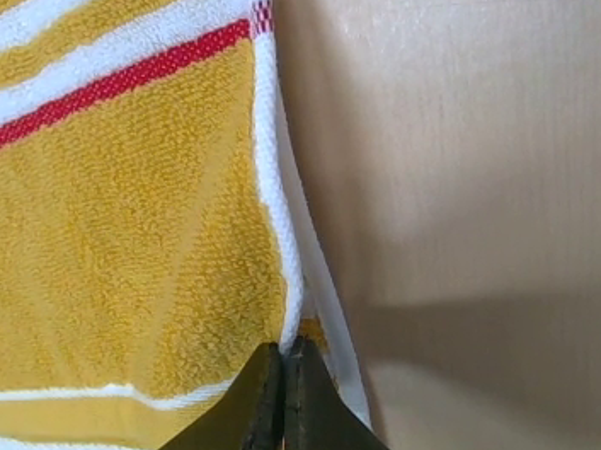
Let me know whether point (x=91, y=140) is farther from the camera than 0.07 metres. True or false?

True

Let me know whether point (x=417, y=307) is farther from the camera than 0.2 metres. True or false?

False

Let me know whether point (x=509, y=45) is farther from the camera than 0.3 metres. True or false?

False

Let me know whether point (x=363, y=60) is farther from the camera than 0.06 metres. True or false?

True

